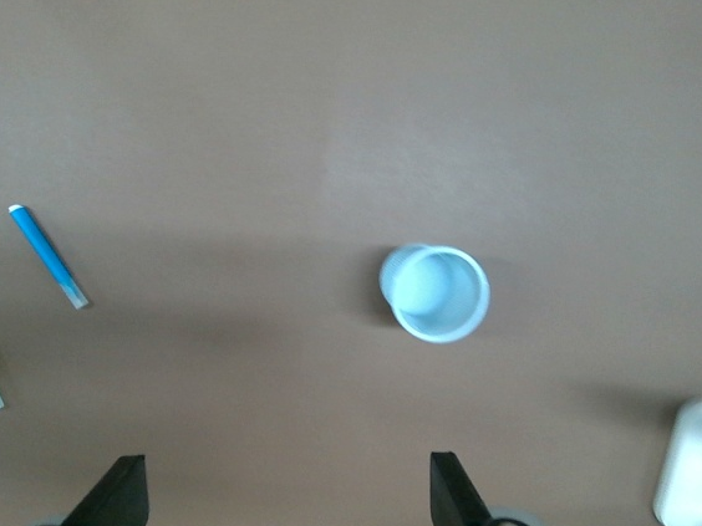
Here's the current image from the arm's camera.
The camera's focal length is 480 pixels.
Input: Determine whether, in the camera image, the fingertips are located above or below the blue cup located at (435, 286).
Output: The fingertips appear below the blue cup located at (435, 286) in the camera image.
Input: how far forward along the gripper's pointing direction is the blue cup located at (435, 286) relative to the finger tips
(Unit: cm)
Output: The blue cup located at (435, 286): 37.2 cm.
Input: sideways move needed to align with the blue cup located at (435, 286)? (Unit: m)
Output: Estimate: 0.141 m right.
